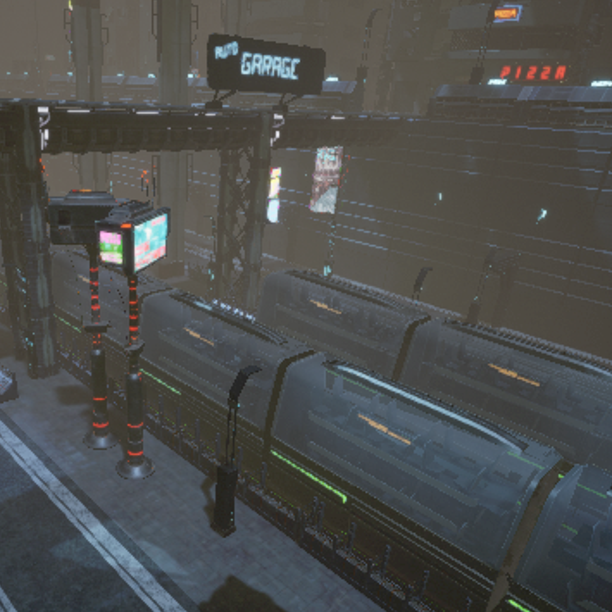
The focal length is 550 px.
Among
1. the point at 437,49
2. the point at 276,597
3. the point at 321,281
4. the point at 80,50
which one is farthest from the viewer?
the point at 437,49

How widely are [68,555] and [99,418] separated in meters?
6.12

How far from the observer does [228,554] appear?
16.1 m

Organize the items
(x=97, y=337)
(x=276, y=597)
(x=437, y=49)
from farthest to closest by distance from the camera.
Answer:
(x=437, y=49)
(x=97, y=337)
(x=276, y=597)

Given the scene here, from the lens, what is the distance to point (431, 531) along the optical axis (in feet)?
50.7

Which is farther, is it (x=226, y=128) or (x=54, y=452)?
(x=226, y=128)

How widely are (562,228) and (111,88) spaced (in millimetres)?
49769

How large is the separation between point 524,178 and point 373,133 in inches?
380

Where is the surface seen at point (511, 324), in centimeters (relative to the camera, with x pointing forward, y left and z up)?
(3869, -1296, -152)

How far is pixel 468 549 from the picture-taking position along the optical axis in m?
15.0

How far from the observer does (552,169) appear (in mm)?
35601

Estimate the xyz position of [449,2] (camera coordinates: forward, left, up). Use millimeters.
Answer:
(50693, -11018, 24302)

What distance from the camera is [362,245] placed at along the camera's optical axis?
44.5m

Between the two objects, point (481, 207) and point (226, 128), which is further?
point (481, 207)

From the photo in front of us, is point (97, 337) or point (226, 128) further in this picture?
point (226, 128)

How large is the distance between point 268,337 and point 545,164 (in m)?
23.7

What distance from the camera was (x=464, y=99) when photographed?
38601 mm

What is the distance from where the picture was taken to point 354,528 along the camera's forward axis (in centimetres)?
1648

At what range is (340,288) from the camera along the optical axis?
1017 inches

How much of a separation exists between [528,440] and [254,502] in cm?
1100

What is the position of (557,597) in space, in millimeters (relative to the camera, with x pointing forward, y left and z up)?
(14911, -6464, -7685)

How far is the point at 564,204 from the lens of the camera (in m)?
35.7

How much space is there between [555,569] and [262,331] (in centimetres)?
1135
